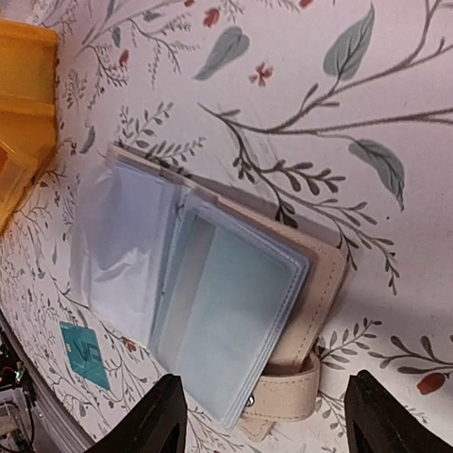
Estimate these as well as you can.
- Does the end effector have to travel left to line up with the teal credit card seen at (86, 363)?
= yes
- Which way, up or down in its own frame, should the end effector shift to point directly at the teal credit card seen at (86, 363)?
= down
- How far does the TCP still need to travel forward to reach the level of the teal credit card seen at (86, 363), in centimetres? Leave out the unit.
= 10.3
